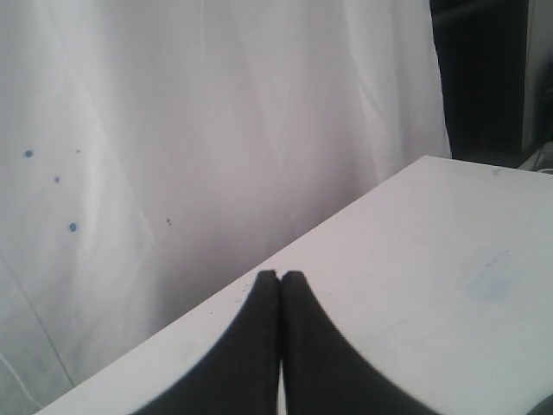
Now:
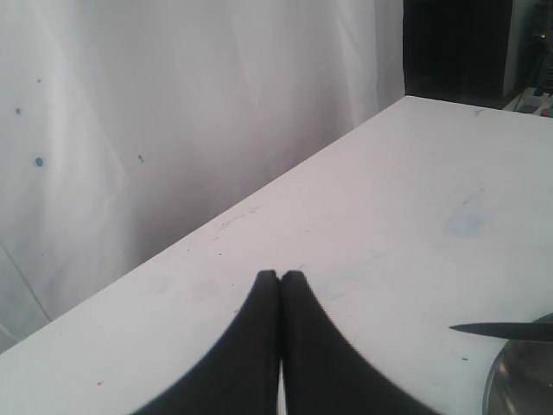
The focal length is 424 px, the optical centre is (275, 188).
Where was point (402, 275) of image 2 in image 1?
[431, 341]
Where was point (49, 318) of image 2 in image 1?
[72, 384]
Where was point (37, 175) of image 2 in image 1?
[70, 239]
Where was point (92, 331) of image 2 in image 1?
[116, 399]
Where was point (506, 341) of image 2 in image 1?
out of view
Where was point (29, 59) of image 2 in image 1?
[70, 132]
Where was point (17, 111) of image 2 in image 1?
[56, 179]
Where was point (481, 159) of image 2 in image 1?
[505, 219]
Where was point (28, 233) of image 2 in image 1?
[59, 296]
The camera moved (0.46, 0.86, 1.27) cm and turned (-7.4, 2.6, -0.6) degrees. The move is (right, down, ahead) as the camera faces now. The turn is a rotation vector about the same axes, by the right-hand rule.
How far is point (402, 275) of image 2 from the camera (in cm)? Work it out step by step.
In image 1: (431, 341)
Lens distortion: small
With the camera's turn undone = (431, 341) rotated by (7.4, -2.6, 0.6) degrees = (403, 281)
Disparity in y = 281 - 275 = 6 px, too small to triangulate
Depth: about 43.2 cm
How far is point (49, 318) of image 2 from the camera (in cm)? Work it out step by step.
In image 1: (72, 384)
Lens distortion: small
With the camera's turn undone = (72, 384) rotated by (7.4, -2.6, 0.6) degrees = (57, 322)
Disparity in x = 57 - 49 = 8 px, too small to triangulate
Depth: about 53.6 cm
